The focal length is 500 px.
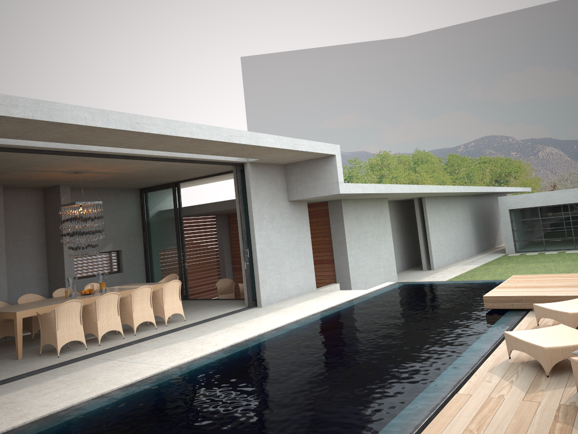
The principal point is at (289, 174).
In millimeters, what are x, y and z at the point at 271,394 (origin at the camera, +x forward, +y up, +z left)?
(5214, -2293, 180)

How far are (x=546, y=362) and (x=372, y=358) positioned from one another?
6.64 feet

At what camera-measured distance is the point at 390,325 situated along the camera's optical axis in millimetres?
7905

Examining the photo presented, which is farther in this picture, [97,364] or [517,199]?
[517,199]

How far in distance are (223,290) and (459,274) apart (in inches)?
333

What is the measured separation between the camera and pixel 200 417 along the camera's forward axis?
15.7 ft

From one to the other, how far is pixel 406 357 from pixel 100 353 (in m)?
4.87

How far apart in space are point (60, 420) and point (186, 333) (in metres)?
3.92

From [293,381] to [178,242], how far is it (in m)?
8.72

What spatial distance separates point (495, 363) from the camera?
545 cm

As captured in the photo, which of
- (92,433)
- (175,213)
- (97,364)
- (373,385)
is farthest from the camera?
(175,213)

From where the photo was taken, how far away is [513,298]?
7.99 m

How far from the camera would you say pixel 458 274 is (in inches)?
709

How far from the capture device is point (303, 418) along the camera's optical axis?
14.7ft

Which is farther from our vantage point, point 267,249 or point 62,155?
point 267,249

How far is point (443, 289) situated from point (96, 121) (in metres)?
8.12

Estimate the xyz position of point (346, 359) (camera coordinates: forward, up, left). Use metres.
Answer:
(6.24, -2.31, -0.72)

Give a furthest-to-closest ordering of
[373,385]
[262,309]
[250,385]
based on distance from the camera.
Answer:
[262,309] → [250,385] → [373,385]

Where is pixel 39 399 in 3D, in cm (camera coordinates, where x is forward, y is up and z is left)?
(590, -265, 295)

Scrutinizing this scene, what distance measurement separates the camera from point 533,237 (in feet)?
77.7

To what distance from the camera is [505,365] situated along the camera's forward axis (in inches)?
211

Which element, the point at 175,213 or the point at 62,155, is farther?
the point at 175,213

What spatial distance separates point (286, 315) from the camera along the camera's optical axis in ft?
32.0
